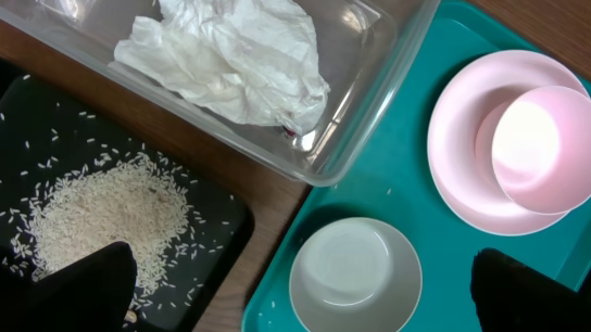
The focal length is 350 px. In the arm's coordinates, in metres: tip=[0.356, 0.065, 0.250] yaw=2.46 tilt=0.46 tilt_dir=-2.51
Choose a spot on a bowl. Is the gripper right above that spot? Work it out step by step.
Bowl: at (355, 276)
Going straight down, the gripper lands at: (272, 167)
Offset right in the image ≈ 0.084 m
Offset up in the image ≈ -0.110 m
Image right, in the arm's axes = (cos(yaw), sin(yaw)) = (cos(2.46), sin(2.46)) = (-0.777, 0.630)
Image up, in the arm's axes = (-sin(yaw), cos(yaw)) = (-0.630, -0.777)
Move = offset right × image right + offset up × image up = 0.084 × (-0.777, 0.630) + (-0.110) × (-0.630, -0.777) = (0.004, 0.138) m
New position = tip + move = (0.356, 0.065) + (0.004, 0.138) = (0.360, 0.203) m
Length of the move = √(0.004² + 0.138²) = 0.138 m
Lined up (within 0.02 m)? 0.138 ≥ 0.02, so no
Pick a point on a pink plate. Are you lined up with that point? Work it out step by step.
Pink plate: at (511, 72)
Going straight down, the gripper lands at: (272, 167)
Offset right in the image ≈ 0.243 m
Offset up in the image ≈ 0.098 m
Image right, in the arm's axes = (cos(yaw), sin(yaw)) = (cos(2.46), sin(2.46)) = (-0.777, 0.630)
Image up, in the arm's axes = (-sin(yaw), cos(yaw)) = (-0.630, -0.777)
Move = offset right × image right + offset up × image up = 0.243 × (-0.777, 0.630) + 0.098 × (-0.630, -0.777) = (-0.251, 0.077) m
New position = tip + move = (0.356, 0.065) + (-0.251, 0.077) = (0.105, 0.142) m
Length of the move = √((-0.251)² + 0.077²) = 0.263 m
Lined up (within 0.02 m)? 0.263 ≥ 0.02, so no
